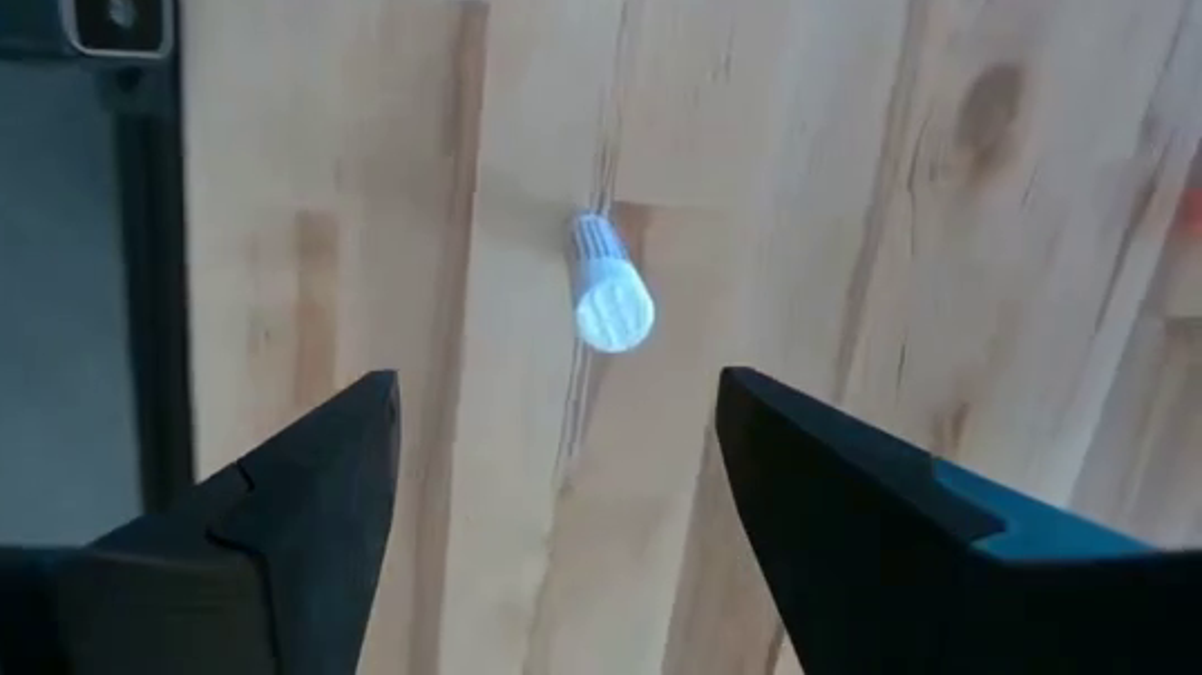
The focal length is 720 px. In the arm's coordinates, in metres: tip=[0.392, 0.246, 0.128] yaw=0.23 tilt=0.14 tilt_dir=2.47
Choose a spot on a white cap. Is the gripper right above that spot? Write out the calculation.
White cap: pixel (613, 307)
Going straight down, the gripper lands at: (570, 280)
Gap right in the image ≈ 0.010 m
Gap up in the image ≈ -0.003 m
Image right, in the arm's axes = (cos(yaw), sin(yaw)) = (cos(0.23), sin(0.23)) = (0.974, 0.228)
Image up, in the arm's axes = (-sin(yaw), cos(yaw)) = (-0.228, 0.974)
Move = gap right * image right + gap up * image up = 0.010 * (0.974, 0.228) + (-0.003) * (-0.228, 0.974) = (0.010, -0.001) m
New position = tip + move = (0.392, 0.246) + (0.010, -0.001) = (0.402, 0.245) m
Distance to move = sqrt(0.010^2 + (-0.001)^2) = 0.010 m
Lined up (within 0.02 m)? 0.010 < 0.02, so yes
